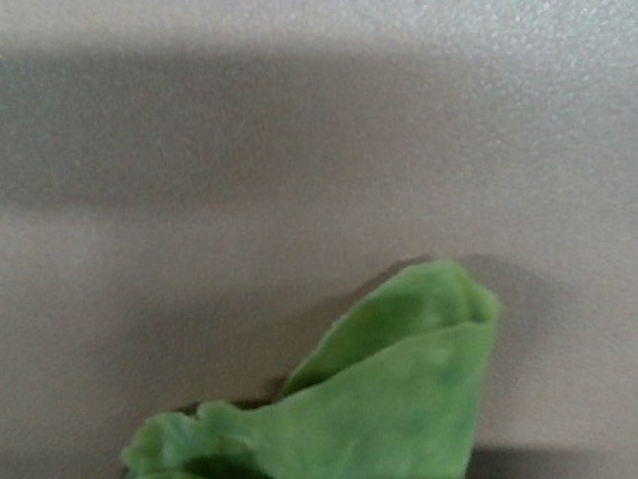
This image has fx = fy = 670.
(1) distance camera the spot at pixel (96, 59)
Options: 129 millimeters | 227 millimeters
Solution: 129 millimeters
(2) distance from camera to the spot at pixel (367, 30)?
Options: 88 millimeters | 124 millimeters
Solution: 124 millimeters
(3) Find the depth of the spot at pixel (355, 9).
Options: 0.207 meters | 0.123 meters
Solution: 0.123 meters
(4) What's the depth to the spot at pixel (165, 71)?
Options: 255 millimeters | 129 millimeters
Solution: 129 millimeters
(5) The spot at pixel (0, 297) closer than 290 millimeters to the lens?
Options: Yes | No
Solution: Yes
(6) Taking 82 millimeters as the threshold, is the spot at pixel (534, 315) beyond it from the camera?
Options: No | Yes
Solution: Yes
